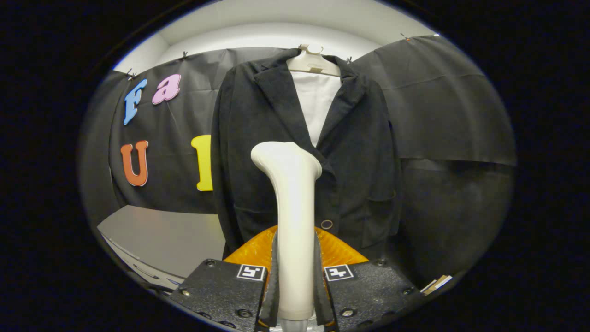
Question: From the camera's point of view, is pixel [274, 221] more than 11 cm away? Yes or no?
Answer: yes

